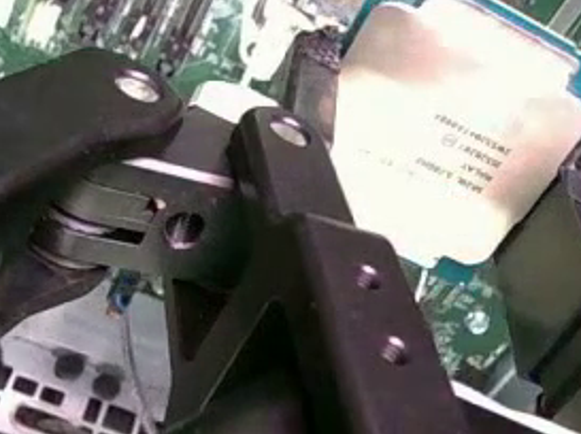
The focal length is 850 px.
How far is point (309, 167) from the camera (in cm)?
10.6
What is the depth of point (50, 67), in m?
0.100
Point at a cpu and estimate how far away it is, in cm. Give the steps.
Location: (454, 126)
Opposite edges: (342, 65), (547, 182)
Apparent size = sqrt((547 - 342)**2 + (182 - 65)**2) = 236 px
True size ~ 4.2 cm
Distance = focal length * true size / apparent size = 850 * 4.2 / 236 = 15.1 cm
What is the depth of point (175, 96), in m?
0.108
